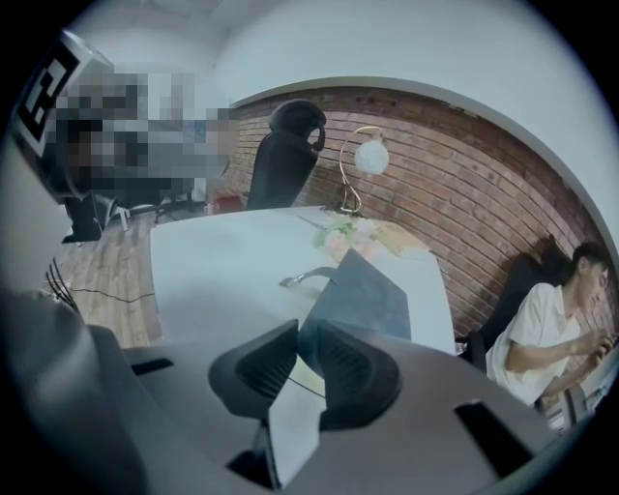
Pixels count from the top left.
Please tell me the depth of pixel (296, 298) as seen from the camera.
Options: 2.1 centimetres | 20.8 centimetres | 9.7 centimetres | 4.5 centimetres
20.8 centimetres
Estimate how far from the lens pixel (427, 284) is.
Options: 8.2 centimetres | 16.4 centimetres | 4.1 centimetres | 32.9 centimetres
32.9 centimetres
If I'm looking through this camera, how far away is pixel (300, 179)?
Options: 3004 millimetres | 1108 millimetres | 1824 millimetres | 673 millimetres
673 millimetres
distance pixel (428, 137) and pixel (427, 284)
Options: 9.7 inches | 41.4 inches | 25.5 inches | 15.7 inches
25.5 inches
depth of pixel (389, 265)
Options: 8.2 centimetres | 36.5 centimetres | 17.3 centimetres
36.5 centimetres
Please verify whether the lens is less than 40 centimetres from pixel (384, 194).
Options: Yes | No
No
